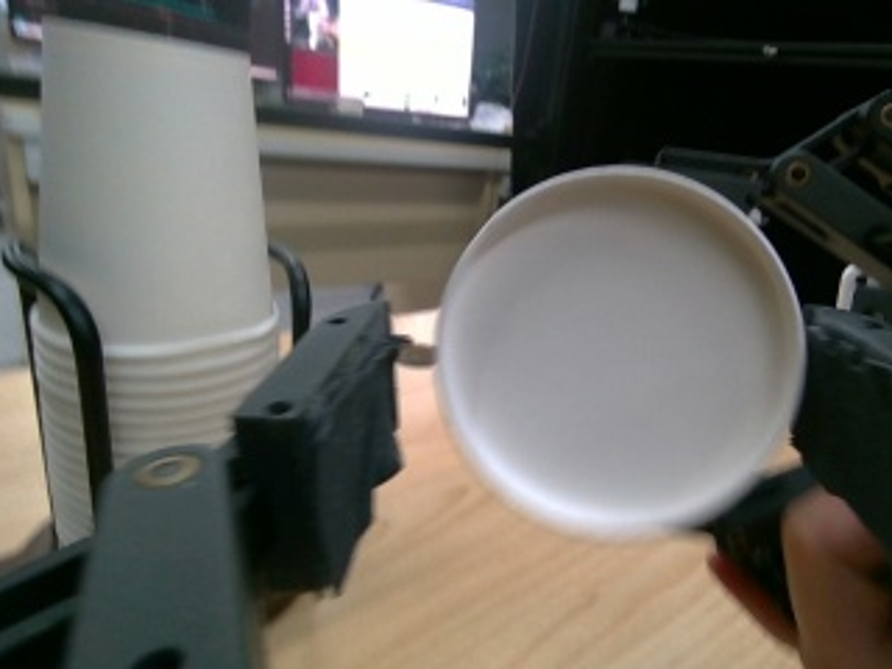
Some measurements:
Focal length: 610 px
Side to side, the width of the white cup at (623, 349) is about 5.3 centimeters.
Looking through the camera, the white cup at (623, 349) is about 9.0 centimeters away.
